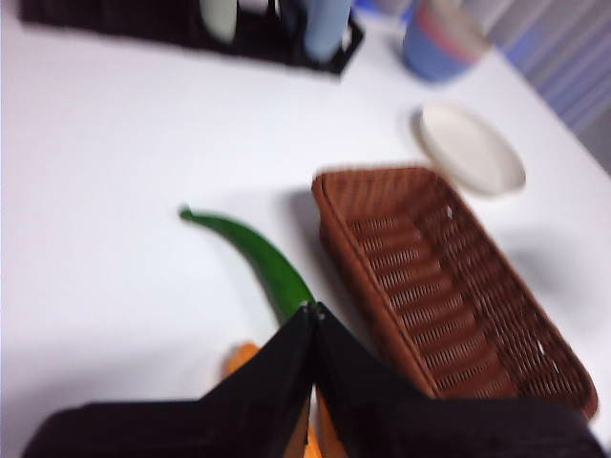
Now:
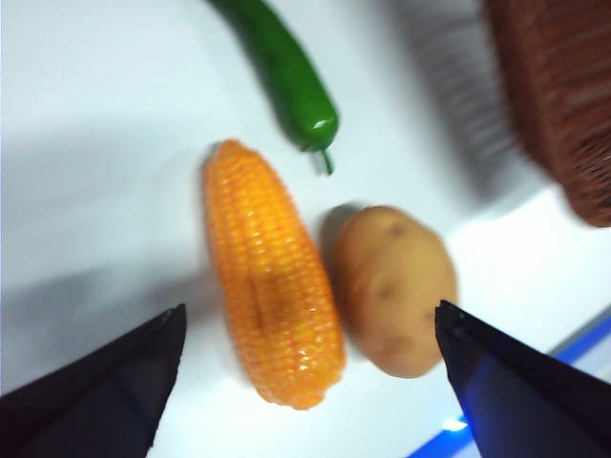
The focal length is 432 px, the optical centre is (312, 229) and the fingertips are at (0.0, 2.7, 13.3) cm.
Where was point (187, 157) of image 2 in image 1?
[212, 356]
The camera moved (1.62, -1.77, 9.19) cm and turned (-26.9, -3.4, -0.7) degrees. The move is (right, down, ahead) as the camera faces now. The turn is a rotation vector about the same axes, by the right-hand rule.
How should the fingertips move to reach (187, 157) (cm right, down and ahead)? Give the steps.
In image 1: (212, 356)
Lens distortion: small
With the camera's turn undone = (212, 356) rotated by (26.9, 3.4, 0.7) degrees = (241, 147)
Shift in x = 241 - 187 = 54 px
Pixels from centre = 241 - 312 = -71 px
Depth = (focal length * move right - pixels from centre * move ahead) / shift = (432 * 1.62 - (-71) * 9.19) / 54 = (699.84 - (-652.49)) / 54 = 1352.33 / 54 = 25.0 cm
Right of the camera = (x - centre x) * depth / focal length = (187 - 312) * 25.0 / 432 = -7.2 cm
Down from the camera = (y - centre y) * depth / focal length = (157 - 229) * 25.0 / 432 = -4.2 cm
From the fingertips = (right, down, depth) - fingertips = (-7.2, -4.2, 25.0) - (0.0, 2.7, 13.3) = (-7.2, -6.9, 11.7) cm
Would closing now pinch that exact spot? no
